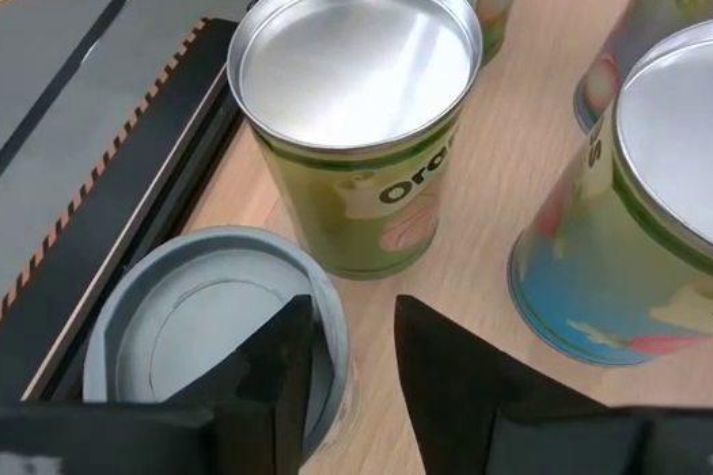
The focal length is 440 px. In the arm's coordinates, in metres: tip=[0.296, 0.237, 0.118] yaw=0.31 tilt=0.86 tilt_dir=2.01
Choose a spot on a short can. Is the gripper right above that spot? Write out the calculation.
Short can: at (220, 325)
Spot straight below the gripper: (351, 311)
Error right in the image ≈ -0.033 m
Error up in the image ≈ -0.002 m
Image right, in the arm's axes = (cos(yaw), sin(yaw)) = (cos(0.31), sin(0.31)) = (0.952, 0.305)
Image up, in the arm's axes = (-sin(yaw), cos(yaw)) = (-0.305, 0.952)
Move = error right * image right + error up * image up = -0.033 * (0.952, 0.305) + (-0.002) * (-0.305, 0.952) = (-0.031, -0.012) m
Target = tip + move = (0.296, 0.237) + (-0.031, -0.012) = (0.265, 0.225) m
Length of the move = sqrt((-0.031)^2 + (-0.012)^2) = 0.033 m
Lined up (within 0.02 m)? 0.033 >= 0.02, so no
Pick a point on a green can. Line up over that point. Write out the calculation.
Green can: at (356, 122)
Spot straight below the gripper: (351, 311)
Error right in the image ≈ 0.005 m
Error up in the image ≈ 0.039 m
Image right, in the arm's axes = (cos(yaw), sin(yaw)) = (cos(0.31), sin(0.31)) = (0.952, 0.305)
Image up, in the arm's axes = (-sin(yaw), cos(yaw)) = (-0.305, 0.952)
Move = error right * image right + error up * image up = 0.005 * (0.952, 0.305) + 0.039 * (-0.305, 0.952) = (-0.007, 0.039) m
Target = tip + move = (0.296, 0.237) + (-0.007, 0.039) = (0.289, 0.276) m
Length of the move = sqrt((-0.007)^2 + 0.039^2) = 0.040 m
Lined up to begin with (within 0.02 m)? 0.040 >= 0.02, so no
